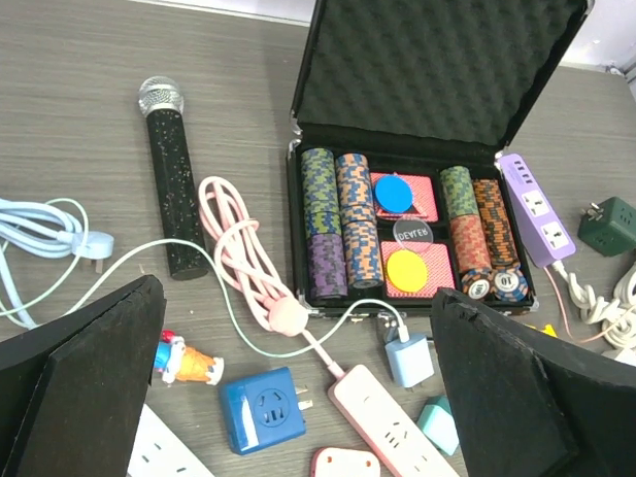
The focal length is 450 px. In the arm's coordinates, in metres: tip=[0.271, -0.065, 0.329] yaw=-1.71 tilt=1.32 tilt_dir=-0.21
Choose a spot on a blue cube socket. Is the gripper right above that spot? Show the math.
Blue cube socket: pixel (263, 416)
Where the gripper would land: (209, 391)
Offset right in the picture ≈ 0.042 m
Offset up in the picture ≈ -0.024 m
Picture right, in the arm's axes = (cos(yaw), sin(yaw)) = (cos(-1.71), sin(-1.71)) = (-0.139, -0.990)
Picture up, in the arm's axes = (-sin(yaw), cos(yaw)) = (0.990, -0.139)
Move = offset right · picture right + offset up · picture up = 0.042 · (-0.139, -0.990) + (-0.024) · (0.990, -0.139) = (-0.030, -0.038) m
New position = tip + move = (0.271, -0.065) + (-0.030, -0.038) = (0.241, -0.103) m
Length of the move = √((-0.030)² + (-0.038)²) = 0.048 m
Lined up (within 0.02 m)? 0.048 ≥ 0.02, so no
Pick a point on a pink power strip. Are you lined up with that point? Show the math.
Pink power strip: pixel (378, 418)
Where the gripper would land: (209, 391)
Offset right in the picture ≈ 0.162 m
Offset up in the picture ≈ -0.023 m
Picture right, in the arm's axes = (cos(yaw), sin(yaw)) = (cos(-1.71), sin(-1.71)) = (-0.139, -0.990)
Picture up, in the arm's axes = (-sin(yaw), cos(yaw)) = (0.990, -0.139)
Move = offset right · picture right + offset up · picture up = 0.162 · (-0.139, -0.990) + (-0.023) · (0.990, -0.139) = (-0.045, -0.157) m
New position = tip + move = (0.271, -0.065) + (-0.045, -0.157) = (0.226, -0.222) m
Length of the move = √((-0.045)² + (-0.157)²) = 0.163 m
Lined up (within 0.02 m)? 0.163 ≥ 0.02, so no
